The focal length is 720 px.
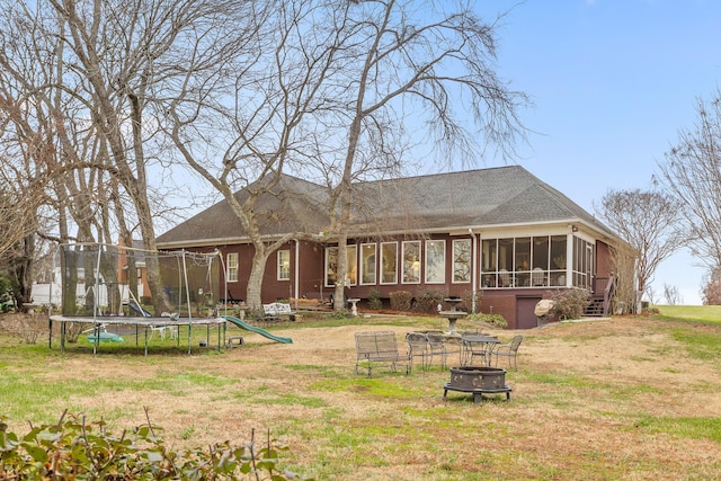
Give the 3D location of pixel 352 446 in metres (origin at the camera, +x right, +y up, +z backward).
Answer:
(-0.09, -2.16, -7.56)

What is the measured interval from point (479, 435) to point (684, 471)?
221cm

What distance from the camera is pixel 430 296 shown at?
99.0 feet

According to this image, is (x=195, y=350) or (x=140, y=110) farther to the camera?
(x=140, y=110)

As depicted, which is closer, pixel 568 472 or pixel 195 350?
pixel 568 472

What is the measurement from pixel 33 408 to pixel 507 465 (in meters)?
6.22

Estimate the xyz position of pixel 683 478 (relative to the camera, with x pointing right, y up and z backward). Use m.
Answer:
(3.04, -2.24, -6.78)

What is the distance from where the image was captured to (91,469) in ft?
9.06

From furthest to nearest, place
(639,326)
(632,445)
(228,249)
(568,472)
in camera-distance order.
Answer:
(228,249), (639,326), (632,445), (568,472)

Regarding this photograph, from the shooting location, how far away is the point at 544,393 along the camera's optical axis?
38.9 feet

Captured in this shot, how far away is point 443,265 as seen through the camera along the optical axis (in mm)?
31281

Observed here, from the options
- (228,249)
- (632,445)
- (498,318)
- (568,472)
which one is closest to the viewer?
(568,472)

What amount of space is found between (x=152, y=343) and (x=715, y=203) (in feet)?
61.6

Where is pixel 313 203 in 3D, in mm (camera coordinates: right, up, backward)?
(-2174, 1729, -33500)

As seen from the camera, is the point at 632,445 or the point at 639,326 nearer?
the point at 632,445

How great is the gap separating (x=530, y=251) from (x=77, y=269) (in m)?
18.5

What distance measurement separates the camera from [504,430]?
8648 millimetres

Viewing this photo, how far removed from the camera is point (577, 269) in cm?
2916

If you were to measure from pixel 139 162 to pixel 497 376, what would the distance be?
668 inches

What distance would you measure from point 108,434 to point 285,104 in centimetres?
2509

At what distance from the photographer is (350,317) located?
94.5 feet

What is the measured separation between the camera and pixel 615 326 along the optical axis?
75.3 feet

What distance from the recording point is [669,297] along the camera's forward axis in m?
50.2
